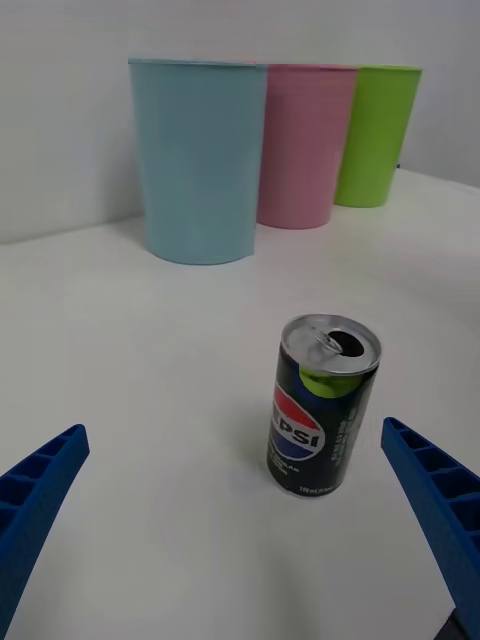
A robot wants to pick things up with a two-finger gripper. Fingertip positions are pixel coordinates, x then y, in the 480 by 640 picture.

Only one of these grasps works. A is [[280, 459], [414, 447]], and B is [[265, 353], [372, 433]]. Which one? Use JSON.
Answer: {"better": "B", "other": "misses"}

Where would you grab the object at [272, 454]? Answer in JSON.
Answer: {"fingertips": [[258, 370], [392, 399]]}

